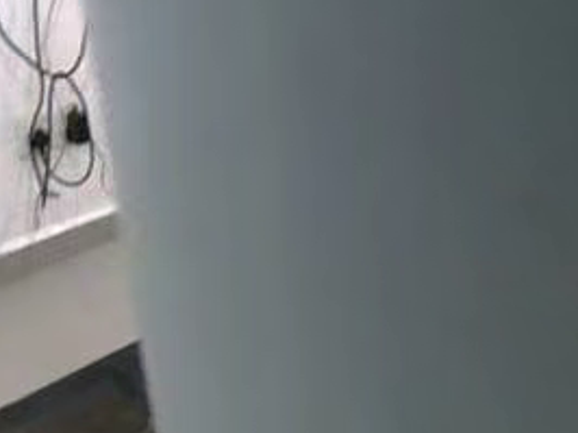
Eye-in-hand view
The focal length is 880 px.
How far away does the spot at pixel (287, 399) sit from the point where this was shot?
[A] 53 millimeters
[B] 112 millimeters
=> A
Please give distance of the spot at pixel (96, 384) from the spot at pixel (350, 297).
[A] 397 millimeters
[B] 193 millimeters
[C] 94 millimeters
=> A
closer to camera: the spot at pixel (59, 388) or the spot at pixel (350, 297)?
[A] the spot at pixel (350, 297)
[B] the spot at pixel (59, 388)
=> A
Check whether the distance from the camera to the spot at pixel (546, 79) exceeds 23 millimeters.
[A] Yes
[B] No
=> A
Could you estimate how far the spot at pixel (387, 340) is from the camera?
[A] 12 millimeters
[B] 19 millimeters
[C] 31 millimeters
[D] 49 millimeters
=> D
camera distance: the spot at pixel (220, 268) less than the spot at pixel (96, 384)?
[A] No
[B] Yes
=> B
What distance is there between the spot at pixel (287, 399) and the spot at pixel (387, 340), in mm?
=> 8 millimeters.
